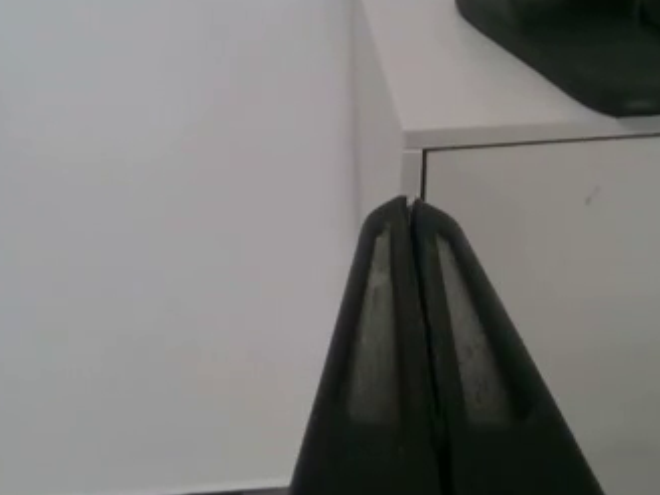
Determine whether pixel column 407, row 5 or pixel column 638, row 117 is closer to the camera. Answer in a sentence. Of the two, pixel column 407, row 5 and pixel column 638, row 117, the one nearest the camera is pixel column 638, row 117.
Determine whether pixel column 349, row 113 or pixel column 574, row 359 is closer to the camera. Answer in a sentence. Of the two, pixel column 349, row 113 and pixel column 574, row 359, the one nearest the camera is pixel column 574, row 359.
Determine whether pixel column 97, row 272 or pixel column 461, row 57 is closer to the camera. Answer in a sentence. Of the two, pixel column 97, row 272 and pixel column 461, row 57, the one nearest the camera is pixel column 461, row 57.
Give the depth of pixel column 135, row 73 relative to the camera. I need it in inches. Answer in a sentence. Judging by eye, pixel column 135, row 73 is 23.4in from the camera.
